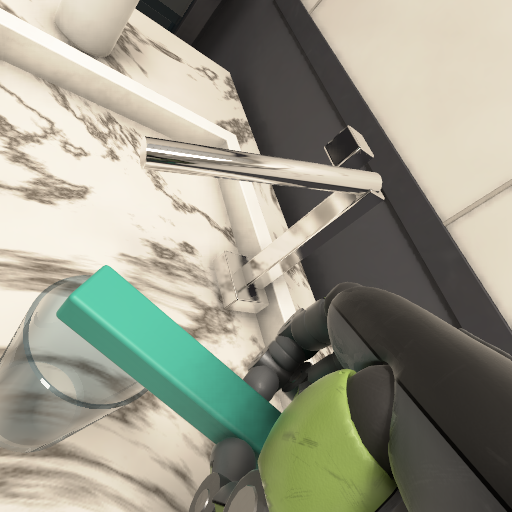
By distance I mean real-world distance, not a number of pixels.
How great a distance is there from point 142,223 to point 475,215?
35.5cm

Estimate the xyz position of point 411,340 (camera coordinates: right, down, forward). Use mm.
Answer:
(35, 19, 87)

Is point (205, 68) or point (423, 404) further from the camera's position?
point (205, 68)

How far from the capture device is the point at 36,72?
1.261 ft

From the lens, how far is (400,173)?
1.604 feet

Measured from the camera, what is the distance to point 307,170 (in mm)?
279

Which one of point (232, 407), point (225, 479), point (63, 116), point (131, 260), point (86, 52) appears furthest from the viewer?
point (86, 52)

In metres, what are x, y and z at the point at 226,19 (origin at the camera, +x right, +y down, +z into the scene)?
(-0.069, -0.552, 0.892)

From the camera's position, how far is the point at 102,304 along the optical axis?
5.18 inches

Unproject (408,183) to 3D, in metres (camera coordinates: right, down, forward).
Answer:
(0.191, -0.091, 0.478)

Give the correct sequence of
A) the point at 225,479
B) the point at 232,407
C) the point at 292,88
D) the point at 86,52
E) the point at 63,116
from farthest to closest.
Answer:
the point at 292,88 → the point at 86,52 → the point at 63,116 → the point at 232,407 → the point at 225,479

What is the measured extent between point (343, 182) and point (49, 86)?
31.8 cm

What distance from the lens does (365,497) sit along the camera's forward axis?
7.8cm

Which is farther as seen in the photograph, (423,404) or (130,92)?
(130,92)

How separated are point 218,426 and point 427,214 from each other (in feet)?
1.304

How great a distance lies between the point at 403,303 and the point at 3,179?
31.3cm

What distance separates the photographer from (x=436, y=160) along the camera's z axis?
1.520ft

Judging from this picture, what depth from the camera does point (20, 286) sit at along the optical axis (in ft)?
0.859

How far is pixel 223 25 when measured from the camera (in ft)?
2.941

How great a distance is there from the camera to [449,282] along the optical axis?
42.1cm

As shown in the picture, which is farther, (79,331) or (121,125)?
(121,125)

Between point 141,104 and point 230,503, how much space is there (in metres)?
0.437

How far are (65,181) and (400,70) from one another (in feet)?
1.485
